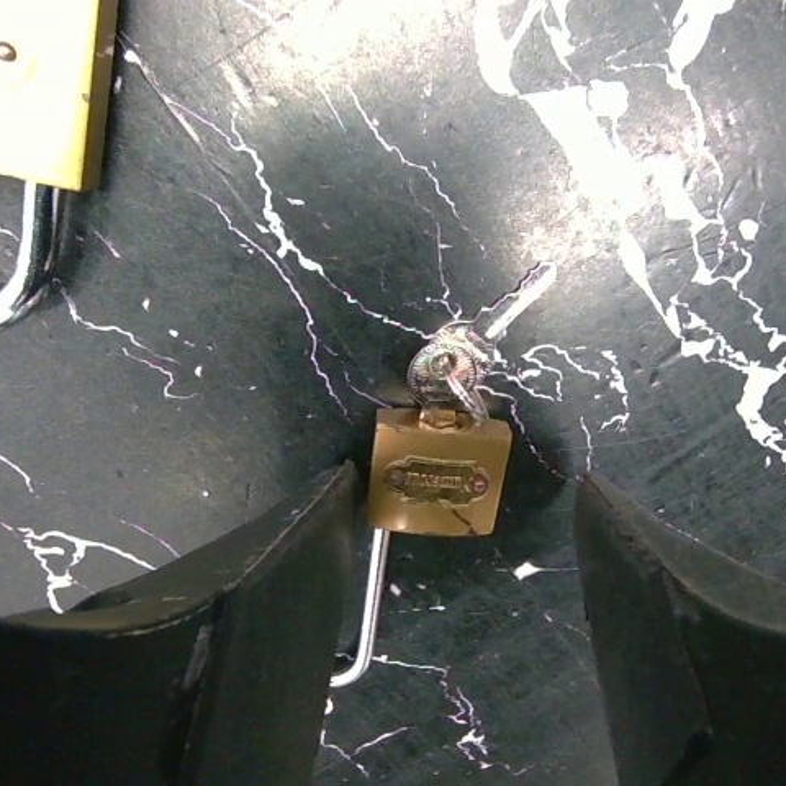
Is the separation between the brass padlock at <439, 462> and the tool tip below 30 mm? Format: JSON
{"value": true}
